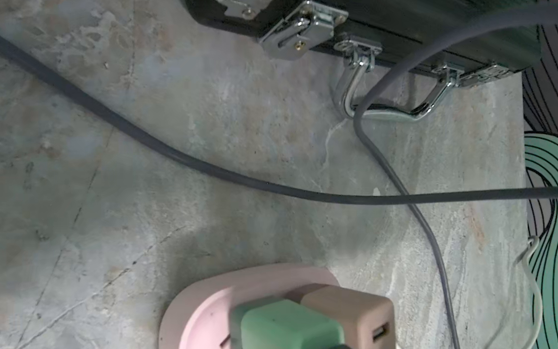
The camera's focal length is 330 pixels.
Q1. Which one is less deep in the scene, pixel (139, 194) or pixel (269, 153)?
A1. pixel (139, 194)

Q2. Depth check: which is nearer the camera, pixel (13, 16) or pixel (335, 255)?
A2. pixel (13, 16)

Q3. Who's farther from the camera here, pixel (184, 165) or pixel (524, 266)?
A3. pixel (524, 266)

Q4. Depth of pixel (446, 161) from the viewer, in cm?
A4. 31.4

